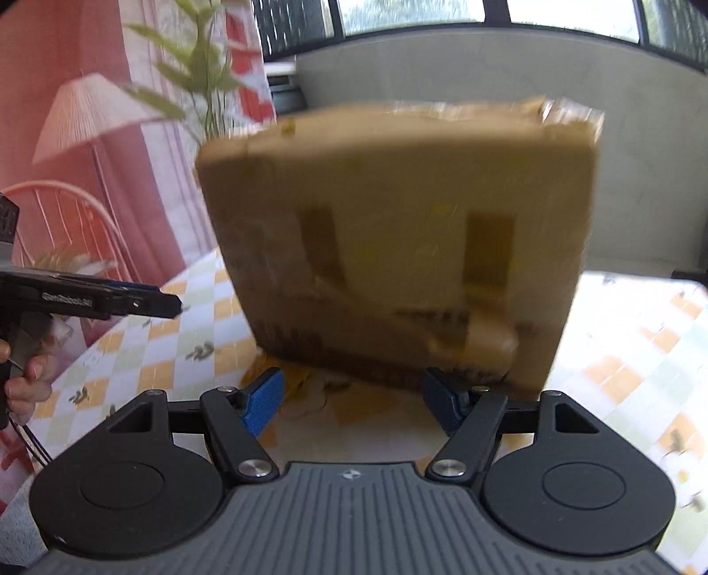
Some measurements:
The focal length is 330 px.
Distance of the point at [159, 221] from the lens? Write numbers in words.
=> Fifty-five centimetres
Give me the depth of the point at [163, 71]. Write numbers in words.
=> Forty-six centimetres
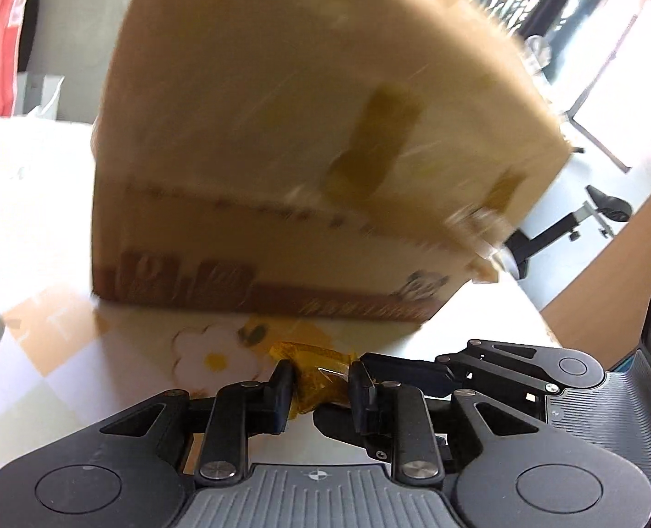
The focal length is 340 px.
Distance of the point at [67, 112] from the lens? Write numbers in words.
=> Ninety-one centimetres
Give me the depth of the point at [378, 226]. Write numbers in words.
=> Nineteen centimetres
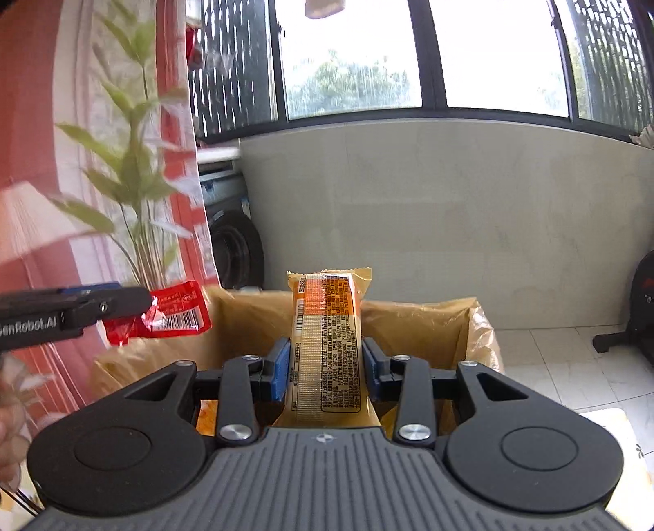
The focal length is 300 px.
Distance of the point at [249, 25] from the lens? Write numbers in words.
=> One hundred twenty-three centimetres
Give me the depth of the point at [532, 70]. Write numbers in words.
=> Ninety-four centimetres
